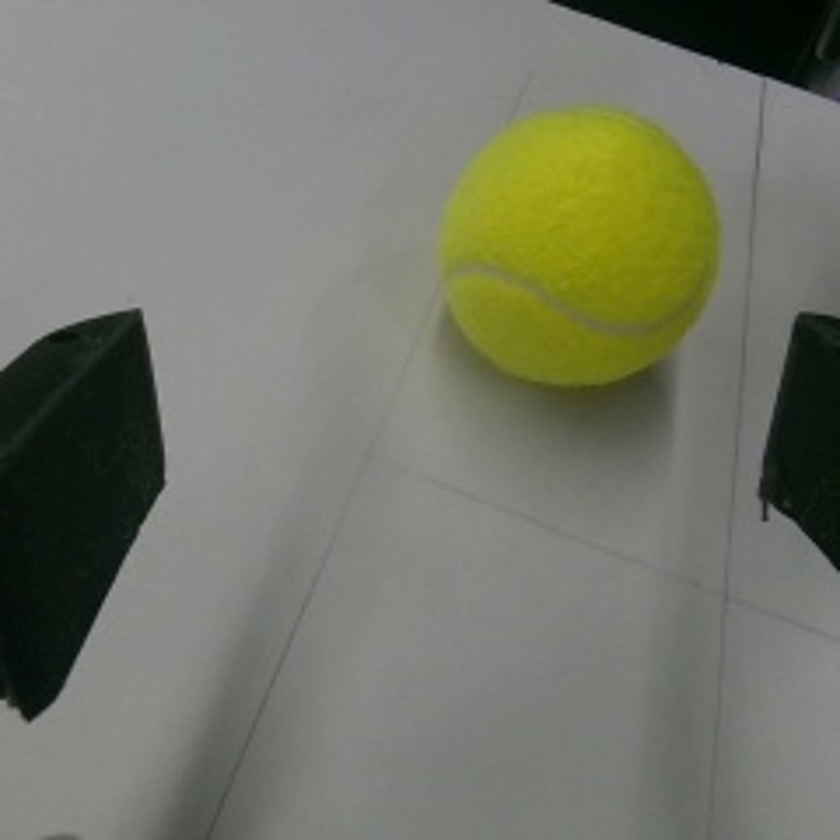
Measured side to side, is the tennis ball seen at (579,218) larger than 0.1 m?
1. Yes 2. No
2. No
